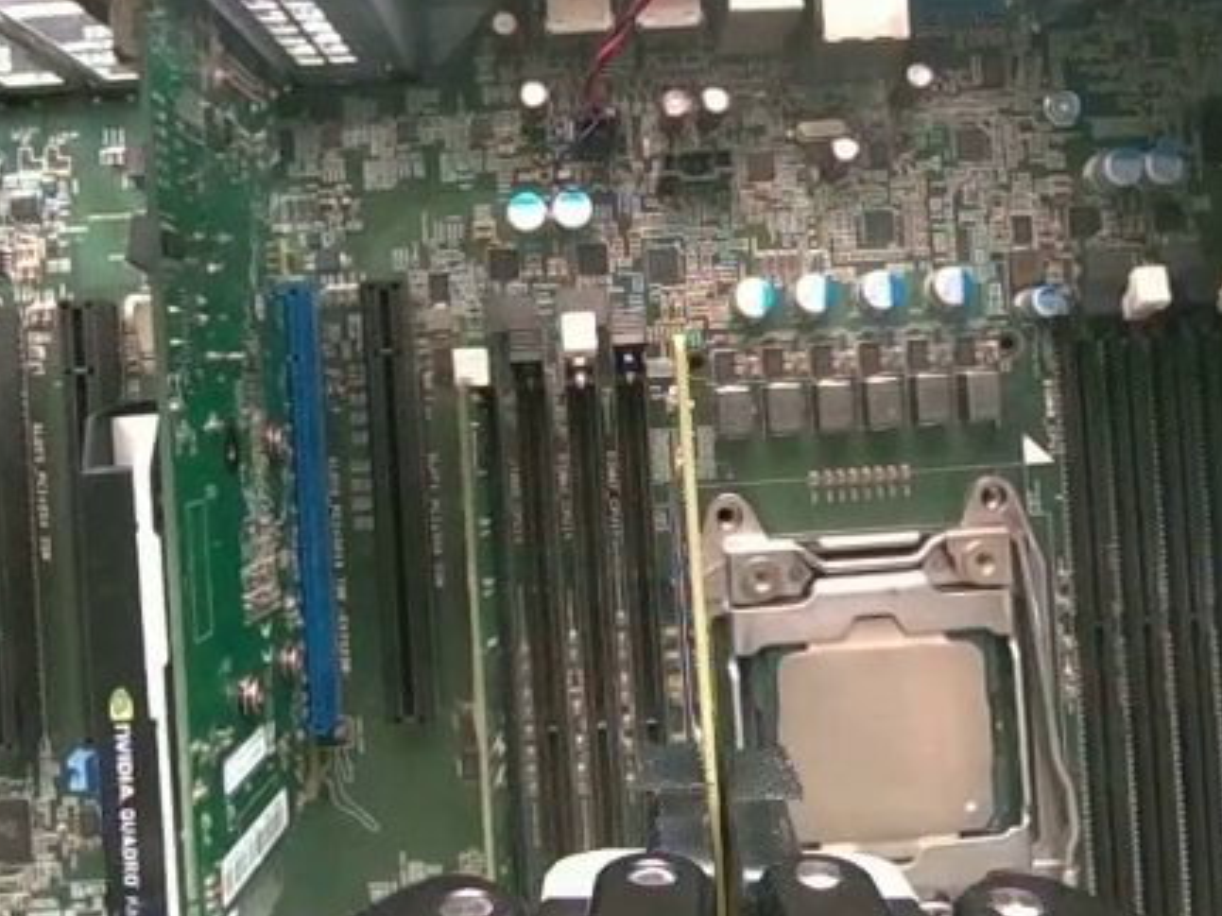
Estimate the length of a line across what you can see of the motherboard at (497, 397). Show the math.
Physical size ~ 17.6 cm
Edges: (475, 36), (527, 888)
Size in pixels = sqrt((527 - 475)**2 + (888 - 36)**2) = 854 px
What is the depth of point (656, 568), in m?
0.233
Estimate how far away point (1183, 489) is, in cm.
23.5
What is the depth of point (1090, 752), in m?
0.235
